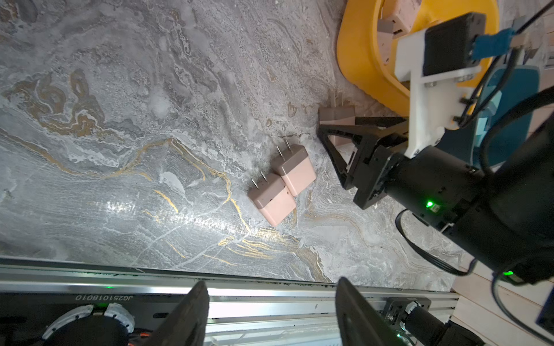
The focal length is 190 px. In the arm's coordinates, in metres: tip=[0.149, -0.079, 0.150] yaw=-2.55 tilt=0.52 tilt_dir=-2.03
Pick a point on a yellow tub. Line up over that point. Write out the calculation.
Yellow tub: pixel (364, 70)
Where the gripper would land: (217, 200)
Offset right in the image ≈ 0.159 m
Offset up in the image ≈ 0.131 m
Image right, in the arm's axes = (cos(yaw), sin(yaw)) = (cos(-2.55), sin(-2.55)) = (-0.830, -0.558)
Image up, in the arm's axes = (-sin(yaw), cos(yaw)) = (0.558, -0.830)
Move = offset right × image right + offset up × image up = 0.159 × (-0.830, -0.558) + 0.131 × (0.558, -0.830) = (-0.059, -0.197) m
Goal = tip + move = (0.149, -0.079) + (-0.059, -0.197) = (0.090, -0.276) m
Distance to move = √((-0.059)² + (-0.197)²) = 0.206 m
Already lined up (within 0.02 m)? 0.206 ≥ 0.02, so no
